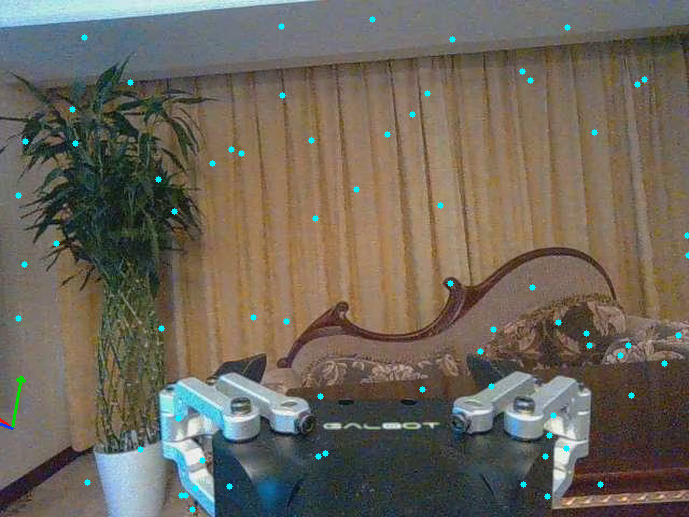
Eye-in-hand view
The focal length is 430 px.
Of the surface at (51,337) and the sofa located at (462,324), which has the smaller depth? The sofa located at (462,324).
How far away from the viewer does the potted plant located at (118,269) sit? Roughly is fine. ~2.0 meters.
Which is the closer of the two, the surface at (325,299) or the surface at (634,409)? The surface at (634,409).
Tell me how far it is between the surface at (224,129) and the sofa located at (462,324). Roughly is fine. ~1.9 meters.
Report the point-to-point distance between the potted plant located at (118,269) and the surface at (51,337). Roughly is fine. ~1.0 meters.
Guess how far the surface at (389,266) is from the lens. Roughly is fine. ~2.7 meters.
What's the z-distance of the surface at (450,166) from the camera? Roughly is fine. ~2.6 meters.
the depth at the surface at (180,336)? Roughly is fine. ~2.6 meters.
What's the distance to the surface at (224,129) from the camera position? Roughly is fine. ~2.7 meters.
